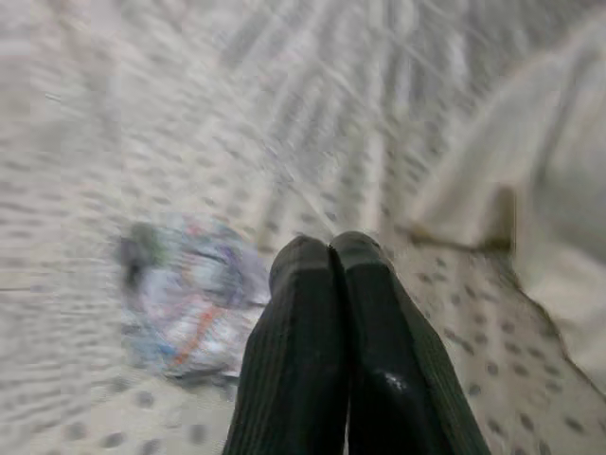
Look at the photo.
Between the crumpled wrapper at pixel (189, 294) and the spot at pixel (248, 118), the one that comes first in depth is the crumpled wrapper at pixel (189, 294).
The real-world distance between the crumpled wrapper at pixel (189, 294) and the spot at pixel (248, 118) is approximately 0.154 metres.
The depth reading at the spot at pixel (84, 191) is 0.243 metres.
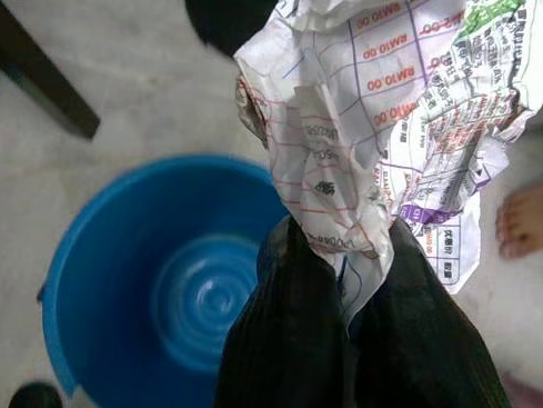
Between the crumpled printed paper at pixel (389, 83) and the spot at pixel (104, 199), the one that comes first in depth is the crumpled printed paper at pixel (389, 83).
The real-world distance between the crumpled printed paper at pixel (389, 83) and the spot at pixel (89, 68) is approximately 0.749 metres.
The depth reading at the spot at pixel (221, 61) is 0.729 metres.
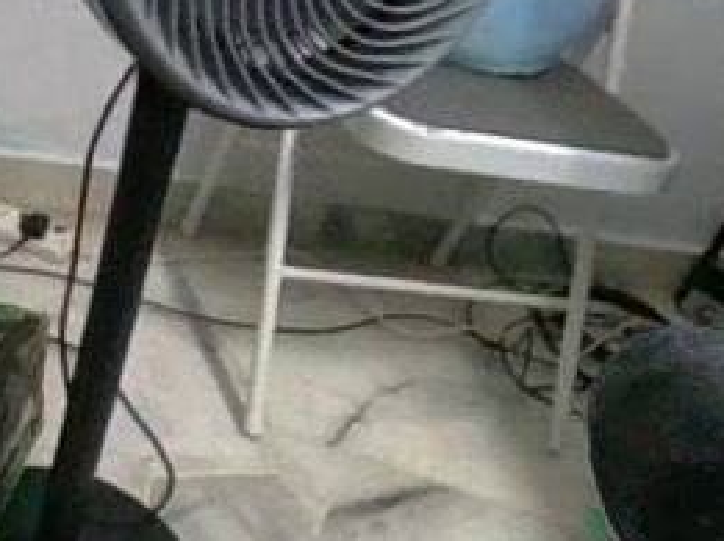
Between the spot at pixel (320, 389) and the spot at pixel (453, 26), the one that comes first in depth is the spot at pixel (453, 26).
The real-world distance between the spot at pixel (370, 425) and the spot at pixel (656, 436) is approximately 1.241 metres.
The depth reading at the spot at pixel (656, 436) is 0.095 metres.
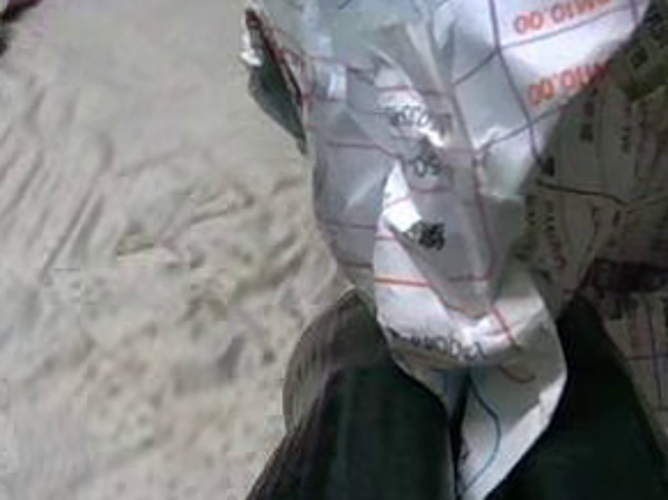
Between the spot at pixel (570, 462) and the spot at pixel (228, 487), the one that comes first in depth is the spot at pixel (570, 462).
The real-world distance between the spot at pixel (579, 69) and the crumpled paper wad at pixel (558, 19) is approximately 0.004 metres.
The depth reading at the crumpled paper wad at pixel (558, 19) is 0.063 metres.
